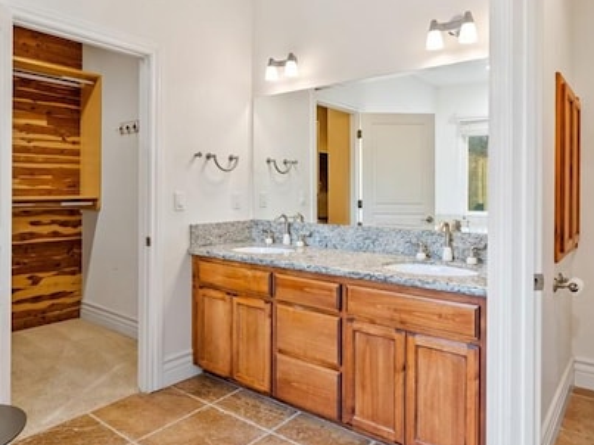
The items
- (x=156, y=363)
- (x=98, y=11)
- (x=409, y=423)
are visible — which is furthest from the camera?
(x=156, y=363)

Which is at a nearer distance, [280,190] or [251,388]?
[251,388]

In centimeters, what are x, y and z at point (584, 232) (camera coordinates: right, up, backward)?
(180, -6, -263)

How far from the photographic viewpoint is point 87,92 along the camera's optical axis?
400cm

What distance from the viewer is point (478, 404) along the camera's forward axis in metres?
1.73

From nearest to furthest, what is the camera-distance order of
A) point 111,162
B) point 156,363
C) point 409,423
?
point 409,423
point 156,363
point 111,162

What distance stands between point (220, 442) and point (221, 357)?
1.98ft

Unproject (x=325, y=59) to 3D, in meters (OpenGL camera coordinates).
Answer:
(0.19, 1.08, -2.78)

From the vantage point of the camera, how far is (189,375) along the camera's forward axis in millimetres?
2927

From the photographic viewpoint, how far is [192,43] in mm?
2778

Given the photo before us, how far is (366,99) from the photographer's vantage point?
2655mm

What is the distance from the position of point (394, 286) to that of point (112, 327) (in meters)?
2.92

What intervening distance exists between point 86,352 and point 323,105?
2534mm

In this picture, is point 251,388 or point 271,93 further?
point 271,93

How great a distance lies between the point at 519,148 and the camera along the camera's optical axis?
4.73ft

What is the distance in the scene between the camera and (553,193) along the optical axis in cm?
189

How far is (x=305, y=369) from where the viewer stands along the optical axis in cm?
231

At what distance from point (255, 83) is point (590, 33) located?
7.24ft

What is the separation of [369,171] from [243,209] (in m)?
1.00

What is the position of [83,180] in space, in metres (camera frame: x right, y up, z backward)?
(-1.96, 0.40, -4.08)

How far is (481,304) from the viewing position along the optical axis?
5.59ft

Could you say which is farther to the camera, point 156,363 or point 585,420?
point 156,363

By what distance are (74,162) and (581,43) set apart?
4136 mm
